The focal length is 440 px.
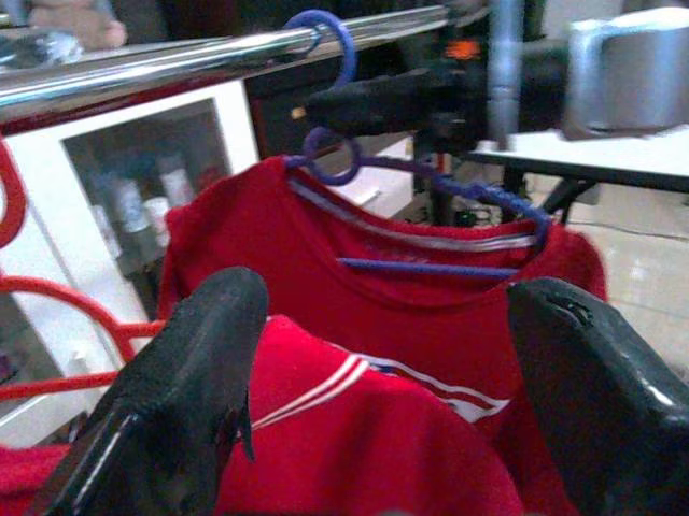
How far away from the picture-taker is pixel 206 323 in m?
0.072

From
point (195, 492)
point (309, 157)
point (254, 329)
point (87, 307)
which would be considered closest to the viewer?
point (195, 492)

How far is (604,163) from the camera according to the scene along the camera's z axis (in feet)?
1.832

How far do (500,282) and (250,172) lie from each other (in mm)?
192

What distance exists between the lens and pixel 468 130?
0.244 meters

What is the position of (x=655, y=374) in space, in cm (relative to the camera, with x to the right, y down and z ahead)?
(4.4, 1.7, 6.3)

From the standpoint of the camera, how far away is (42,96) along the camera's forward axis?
0.497ft

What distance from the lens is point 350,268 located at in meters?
0.314

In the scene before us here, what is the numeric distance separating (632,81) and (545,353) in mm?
192

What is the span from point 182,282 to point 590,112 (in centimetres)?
30.5

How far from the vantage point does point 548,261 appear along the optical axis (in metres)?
0.271

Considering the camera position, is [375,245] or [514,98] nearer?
[514,98]

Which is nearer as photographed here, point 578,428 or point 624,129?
point 578,428

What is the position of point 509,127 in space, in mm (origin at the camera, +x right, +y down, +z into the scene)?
(87, -70, 235)

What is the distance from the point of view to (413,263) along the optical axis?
304mm

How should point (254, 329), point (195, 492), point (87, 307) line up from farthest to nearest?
point (87, 307)
point (254, 329)
point (195, 492)

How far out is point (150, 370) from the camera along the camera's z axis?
6.3 centimetres

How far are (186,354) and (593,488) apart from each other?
0.065 metres

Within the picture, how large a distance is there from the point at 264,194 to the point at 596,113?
213 mm

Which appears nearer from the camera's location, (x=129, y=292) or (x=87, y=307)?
(x=87, y=307)

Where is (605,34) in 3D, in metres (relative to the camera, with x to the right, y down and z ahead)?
(0.122, -0.106, 0.207)

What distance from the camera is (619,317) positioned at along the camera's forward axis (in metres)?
0.075

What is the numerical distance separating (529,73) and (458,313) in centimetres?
14.9
